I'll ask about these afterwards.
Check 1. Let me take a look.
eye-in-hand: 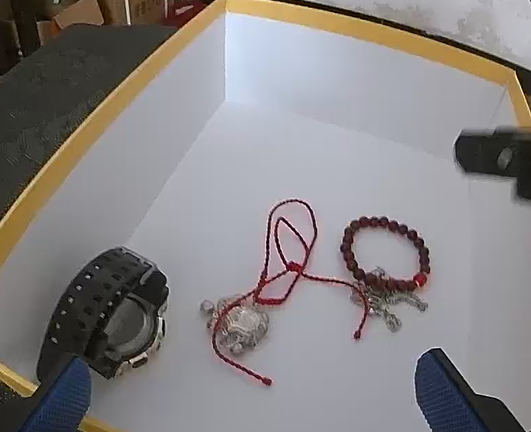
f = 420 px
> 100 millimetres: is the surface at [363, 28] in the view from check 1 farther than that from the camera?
yep
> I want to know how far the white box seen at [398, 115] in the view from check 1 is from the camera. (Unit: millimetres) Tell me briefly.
Its depth is about 339 millimetres.
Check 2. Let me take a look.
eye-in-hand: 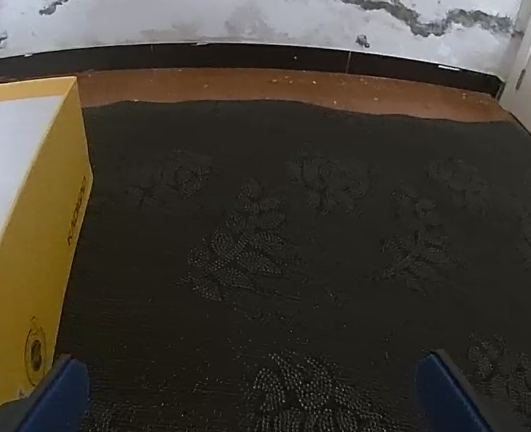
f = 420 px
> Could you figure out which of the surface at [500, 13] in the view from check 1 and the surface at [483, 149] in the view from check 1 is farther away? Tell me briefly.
I'd go with the surface at [500, 13] in the view from check 1.
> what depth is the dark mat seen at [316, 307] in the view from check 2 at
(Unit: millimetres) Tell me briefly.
302 millimetres.
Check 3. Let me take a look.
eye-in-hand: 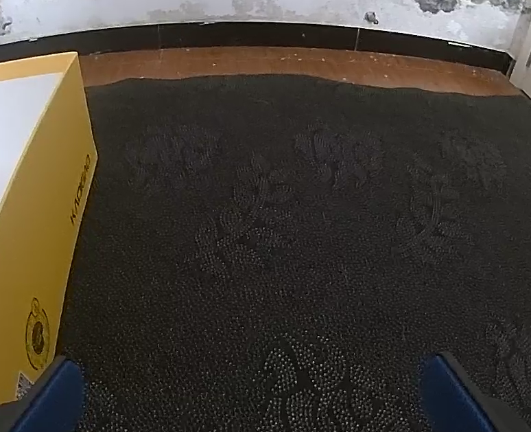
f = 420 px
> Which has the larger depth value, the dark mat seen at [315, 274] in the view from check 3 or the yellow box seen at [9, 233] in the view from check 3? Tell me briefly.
The dark mat sits farther back.
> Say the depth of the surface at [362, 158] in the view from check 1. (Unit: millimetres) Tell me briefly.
346 millimetres or so.
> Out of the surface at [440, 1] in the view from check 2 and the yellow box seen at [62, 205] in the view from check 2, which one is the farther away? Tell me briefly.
The more distant is the surface at [440, 1] in the view from check 2.
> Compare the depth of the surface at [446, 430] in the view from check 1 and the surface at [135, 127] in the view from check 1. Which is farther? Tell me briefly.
That's the surface at [135, 127] in the view from check 1.
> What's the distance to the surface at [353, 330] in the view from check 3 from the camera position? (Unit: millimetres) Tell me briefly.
Depth: 268 millimetres.
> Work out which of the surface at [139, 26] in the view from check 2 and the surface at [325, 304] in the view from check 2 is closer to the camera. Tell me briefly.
Pretty sure it's the surface at [325, 304] in the view from check 2.
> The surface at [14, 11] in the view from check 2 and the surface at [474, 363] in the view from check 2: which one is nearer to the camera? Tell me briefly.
The surface at [474, 363] in the view from check 2 is closer.
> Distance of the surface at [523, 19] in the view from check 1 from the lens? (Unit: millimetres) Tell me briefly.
About 1237 millimetres.
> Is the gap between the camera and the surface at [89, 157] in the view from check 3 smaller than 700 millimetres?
yep
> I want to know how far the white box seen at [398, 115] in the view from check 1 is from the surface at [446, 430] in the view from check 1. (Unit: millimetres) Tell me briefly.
approx 295 millimetres
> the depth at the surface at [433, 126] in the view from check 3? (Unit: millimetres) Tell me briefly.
That's 458 millimetres.
